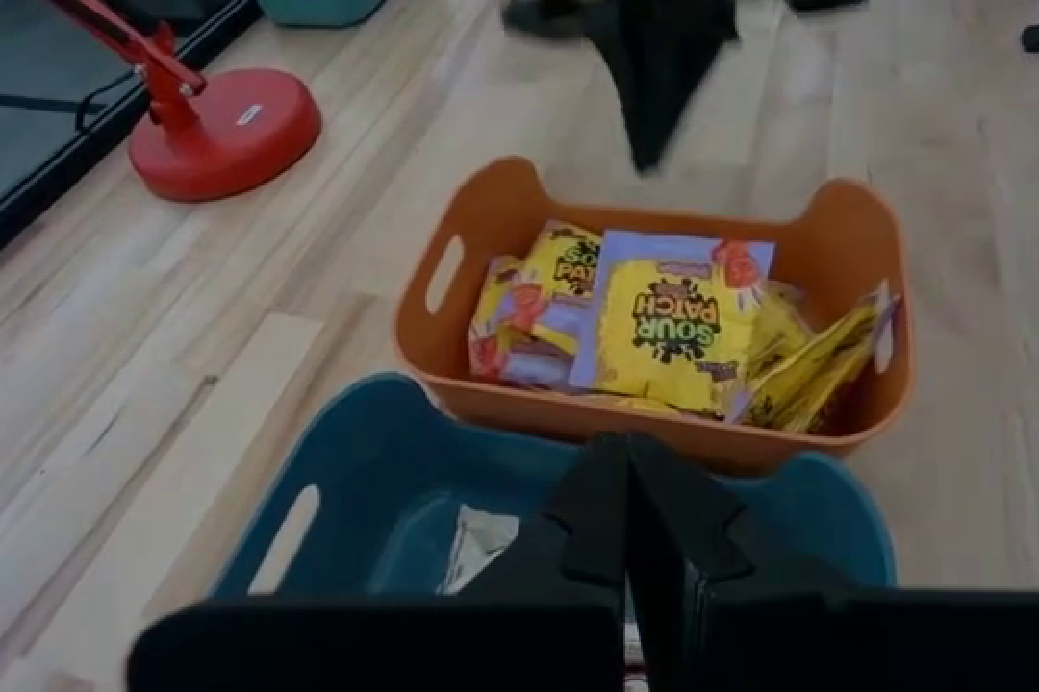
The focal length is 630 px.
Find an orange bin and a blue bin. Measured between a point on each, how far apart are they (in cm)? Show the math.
Orange bin: at (839, 243), depth: about 29.0 cm
Blue bin: at (393, 462), depth: about 26.9 cm
Offset in the image plane: about 22.5 cm
Depth offset = 29.0 - 26.9 = 2.1 cm
Total distance = sqrt(offset in the image plane^2 + depth offset^2) = sqrt(22.5^2 + 2.1^2) = 22.6 cm
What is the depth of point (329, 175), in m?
0.469
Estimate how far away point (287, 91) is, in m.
0.499
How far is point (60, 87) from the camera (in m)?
2.445
